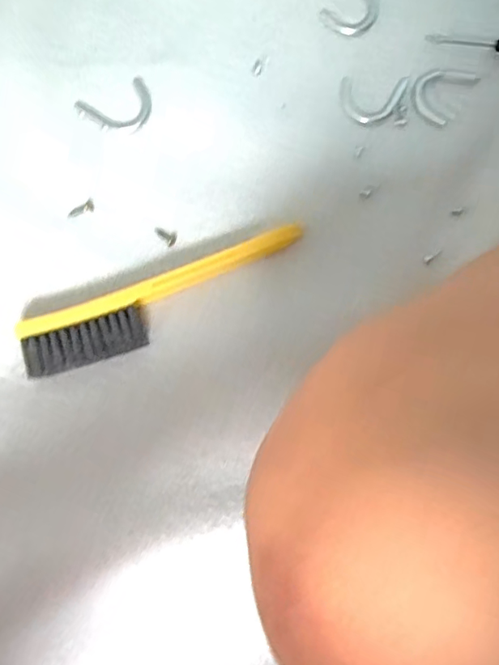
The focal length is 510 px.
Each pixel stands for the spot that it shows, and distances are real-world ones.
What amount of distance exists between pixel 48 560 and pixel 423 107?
34.9 centimetres

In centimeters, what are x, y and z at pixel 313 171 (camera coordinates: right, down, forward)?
(4.0, -10.2, 32.1)

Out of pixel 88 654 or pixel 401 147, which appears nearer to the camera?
pixel 88 654

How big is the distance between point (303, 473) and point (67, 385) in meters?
0.192

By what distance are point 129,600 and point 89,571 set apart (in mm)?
25

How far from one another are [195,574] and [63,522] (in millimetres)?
74

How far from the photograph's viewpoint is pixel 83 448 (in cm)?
27.5

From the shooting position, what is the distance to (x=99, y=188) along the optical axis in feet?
1.030

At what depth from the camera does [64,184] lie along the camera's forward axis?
1.027 feet

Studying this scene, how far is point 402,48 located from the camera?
338 millimetres

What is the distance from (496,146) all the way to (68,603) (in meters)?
0.365

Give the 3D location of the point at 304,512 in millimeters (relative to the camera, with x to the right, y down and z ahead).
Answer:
(14, 45, 126)

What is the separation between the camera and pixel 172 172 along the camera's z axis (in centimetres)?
31.7

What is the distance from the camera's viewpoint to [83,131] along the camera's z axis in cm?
32.2

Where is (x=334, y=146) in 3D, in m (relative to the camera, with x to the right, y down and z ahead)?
(0.055, -0.120, 0.326)

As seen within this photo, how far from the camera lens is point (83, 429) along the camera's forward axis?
27.8 centimetres

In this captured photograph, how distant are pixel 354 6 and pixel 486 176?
0.484 feet

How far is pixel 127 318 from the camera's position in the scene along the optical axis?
28.2 centimetres

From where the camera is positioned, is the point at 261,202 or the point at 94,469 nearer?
the point at 94,469

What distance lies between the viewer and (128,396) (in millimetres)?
287

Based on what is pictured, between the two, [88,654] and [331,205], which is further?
[331,205]
